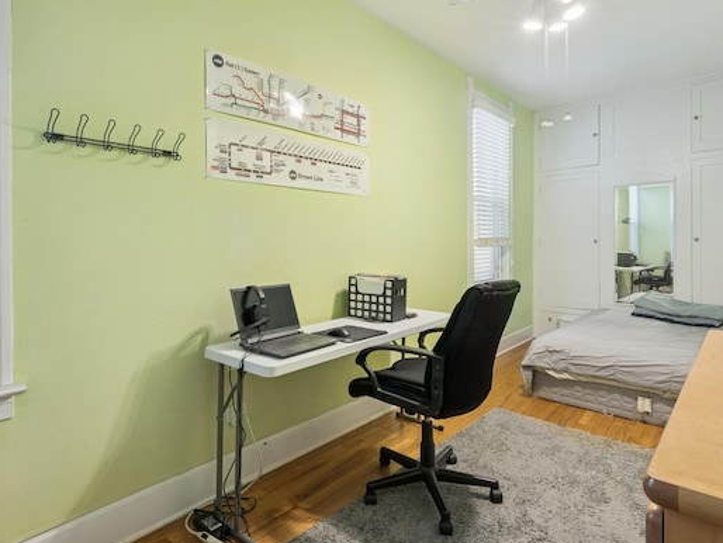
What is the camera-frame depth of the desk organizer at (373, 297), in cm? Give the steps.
Edge pixels: (348, 297), (406, 297)
Physical size across the view ≈ 34.3 cm
Apparent size = 406 - 348 = 58 px
Focal length ≈ 440 px
Distance = focal length * physical size / apparent size = 440 * 34.3 / 58 = 260.2 cm
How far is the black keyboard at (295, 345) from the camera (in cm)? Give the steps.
Edge pixels: (253, 353), (330, 337)
Physical size across the view ≈ 33.9 cm
Apparent size = sqrt((330 - 253)^2 + (353 - 337)^2) = 79 px
Distance = focal length * physical size / apparent size = 440 * 33.9 / 79 = 188.8 cm
